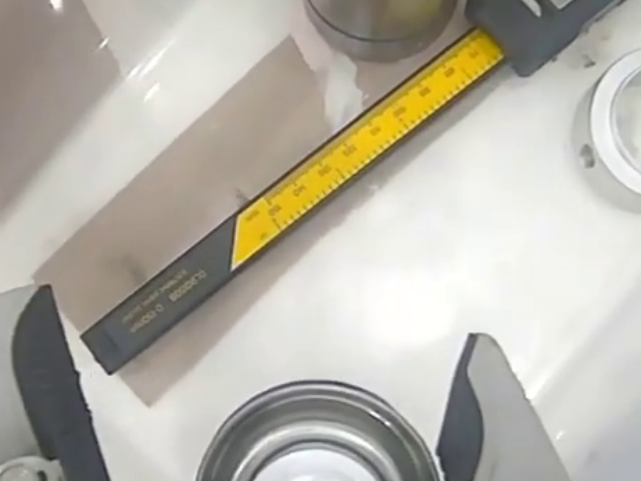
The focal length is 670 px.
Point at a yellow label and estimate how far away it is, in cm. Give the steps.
Location: (473, 53)
Opposite edges: (234, 244), (492, 40)
Apparent span = sqrt((492 - 234)^2 + (244 - 40)^2) = 329 px
Actual span ≈ 10.4 cm
Distance from the camera = focal length * actual span / apparent span = 670 * 10.4 / 329 = 21.2 cm
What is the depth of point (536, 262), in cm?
20.8
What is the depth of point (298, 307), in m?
0.212
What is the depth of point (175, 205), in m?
0.218
